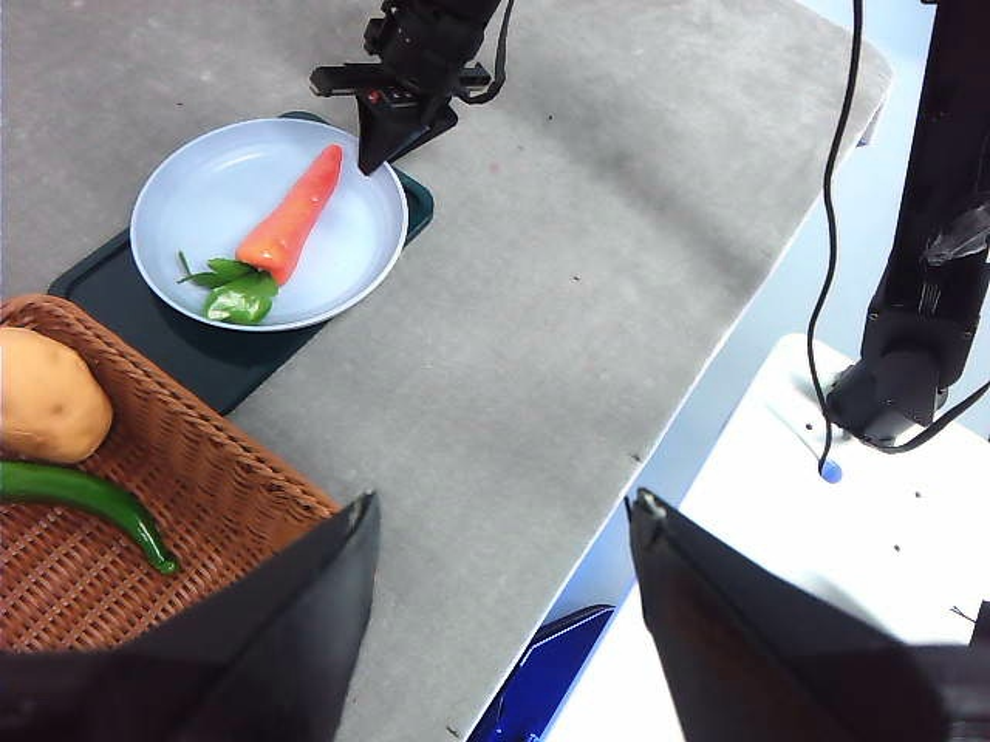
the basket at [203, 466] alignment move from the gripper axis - left: 18.3 cm and down: 13.0 cm
